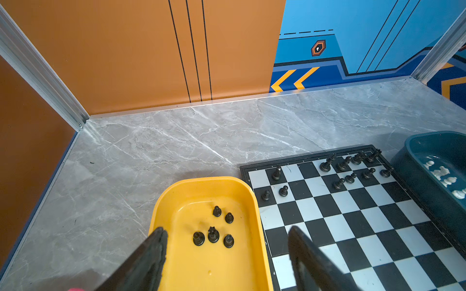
Tell me: right or left, which direction moves the gripper away from the yellow tray seen at (x=207, y=267)? Answer: right
Which direction in the image should the dark teal oblong plastic tray seen at (x=410, y=160) move to be in line with the gripper? Say right or left. Answer: left
To put the dark teal oblong plastic tray seen at (x=410, y=160) at the yellow tray seen at (x=207, y=267), which way in the frame must it move? Answer with up or down. Answer: down
Will the fingertips go beyond the dark teal oblong plastic tray seen at (x=410, y=160) if the gripper is pushed forward 8 centimeters? (yes/no) Answer: no
Does forward motion of 4 centimeters put the gripper's fingertips on the near side of the point level with the yellow tray seen at (x=207, y=267)? (yes/no) Answer: yes
